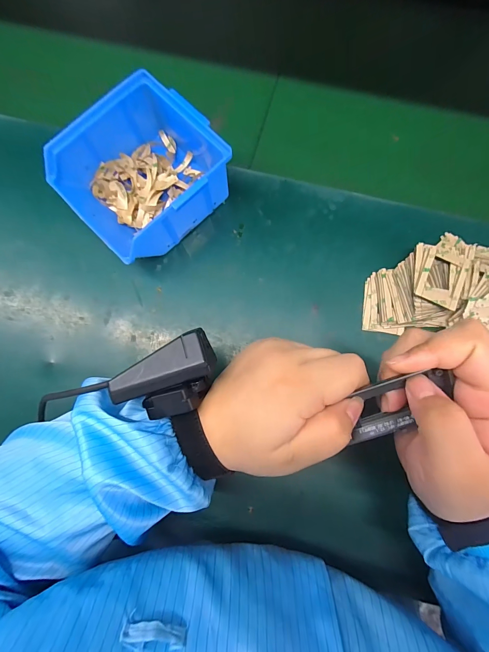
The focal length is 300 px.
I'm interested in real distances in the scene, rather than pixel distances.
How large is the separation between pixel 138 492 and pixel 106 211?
257 mm

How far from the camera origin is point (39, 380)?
0.290m

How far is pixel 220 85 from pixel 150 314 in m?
0.290

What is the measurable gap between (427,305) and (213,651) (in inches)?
11.52

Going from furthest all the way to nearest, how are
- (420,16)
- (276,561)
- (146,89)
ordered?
(420,16), (146,89), (276,561)

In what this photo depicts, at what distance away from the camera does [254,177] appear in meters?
0.322

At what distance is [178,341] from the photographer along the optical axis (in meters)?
0.198

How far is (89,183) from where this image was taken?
0.997 feet

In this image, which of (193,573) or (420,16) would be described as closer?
(193,573)

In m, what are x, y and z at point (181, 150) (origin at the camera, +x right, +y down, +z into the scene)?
(-0.067, -0.187, 0.322)

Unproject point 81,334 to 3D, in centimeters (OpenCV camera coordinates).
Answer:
(-16.2, 0.8, 29.9)

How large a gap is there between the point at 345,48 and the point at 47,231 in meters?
0.500

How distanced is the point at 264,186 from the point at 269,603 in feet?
1.130

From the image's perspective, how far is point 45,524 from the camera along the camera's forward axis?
0.198 meters

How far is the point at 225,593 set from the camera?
183 millimetres

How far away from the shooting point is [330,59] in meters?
0.475

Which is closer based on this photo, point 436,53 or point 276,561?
point 276,561

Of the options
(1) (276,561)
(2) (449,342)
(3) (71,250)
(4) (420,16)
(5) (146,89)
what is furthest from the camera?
(4) (420,16)

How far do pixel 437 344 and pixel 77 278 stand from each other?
31.8cm

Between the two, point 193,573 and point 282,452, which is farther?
point 193,573

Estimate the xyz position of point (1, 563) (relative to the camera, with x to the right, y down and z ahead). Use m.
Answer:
(-0.158, 0.155, 0.197)

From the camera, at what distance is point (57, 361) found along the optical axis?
0.972 feet

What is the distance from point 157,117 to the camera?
0.305m
